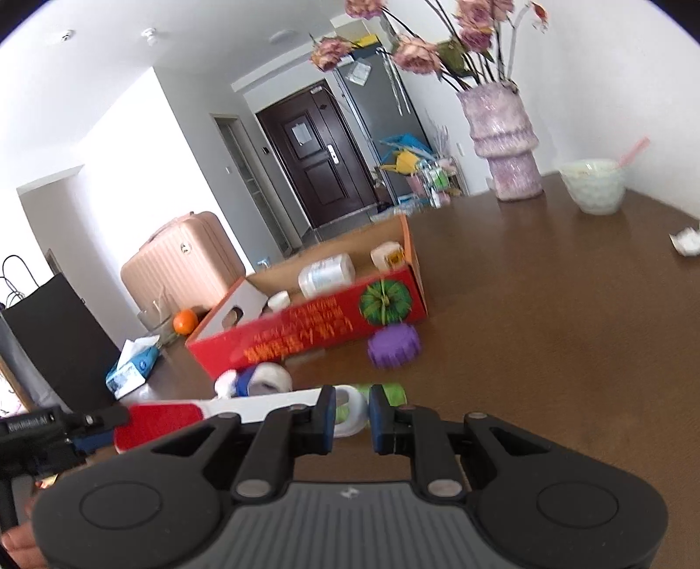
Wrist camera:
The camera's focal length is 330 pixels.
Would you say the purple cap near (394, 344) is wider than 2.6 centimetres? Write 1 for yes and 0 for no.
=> 1
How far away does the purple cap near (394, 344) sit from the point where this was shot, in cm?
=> 31.4 centimetres
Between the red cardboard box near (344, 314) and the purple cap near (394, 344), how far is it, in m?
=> 0.076 metres
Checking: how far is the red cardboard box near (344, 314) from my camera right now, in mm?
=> 363 millimetres
